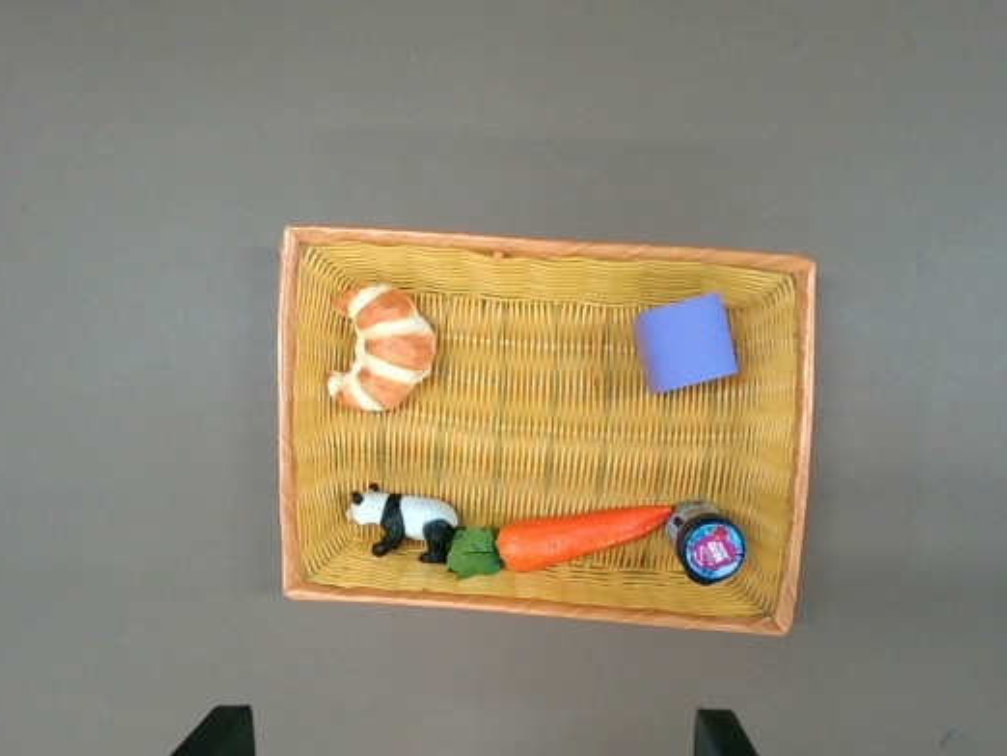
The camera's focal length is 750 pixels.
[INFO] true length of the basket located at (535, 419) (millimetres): 395
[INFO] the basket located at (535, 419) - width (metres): 0.276
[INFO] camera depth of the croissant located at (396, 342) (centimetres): 56.7
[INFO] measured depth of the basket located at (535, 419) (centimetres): 61.6
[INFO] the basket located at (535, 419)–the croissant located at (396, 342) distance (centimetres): 13.0
